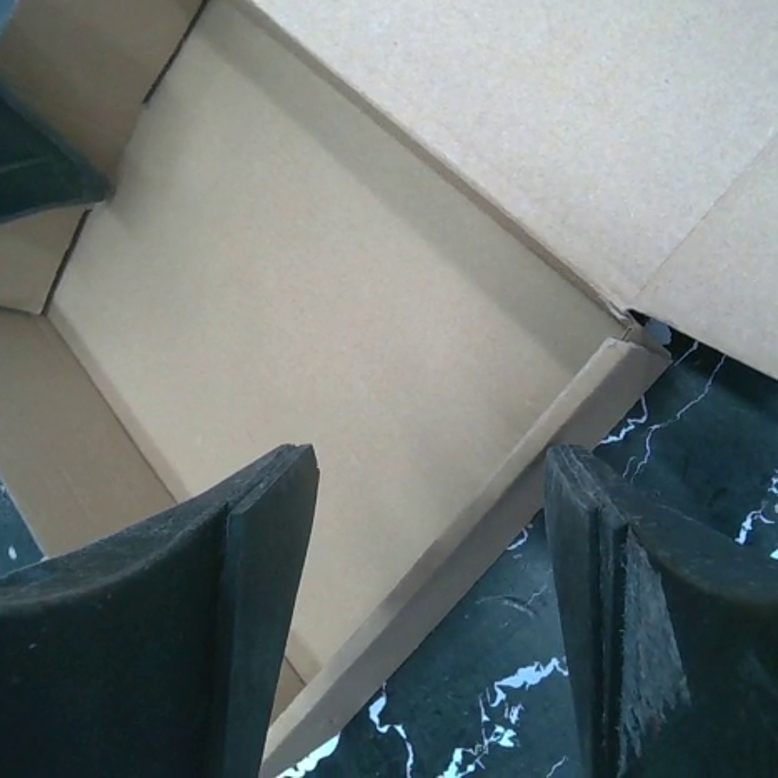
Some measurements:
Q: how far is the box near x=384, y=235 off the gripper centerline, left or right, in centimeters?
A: left: 1.8 centimeters
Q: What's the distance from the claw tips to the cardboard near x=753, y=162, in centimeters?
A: 9.2 centimeters
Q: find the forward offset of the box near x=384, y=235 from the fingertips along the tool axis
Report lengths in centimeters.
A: 11.2 centimeters
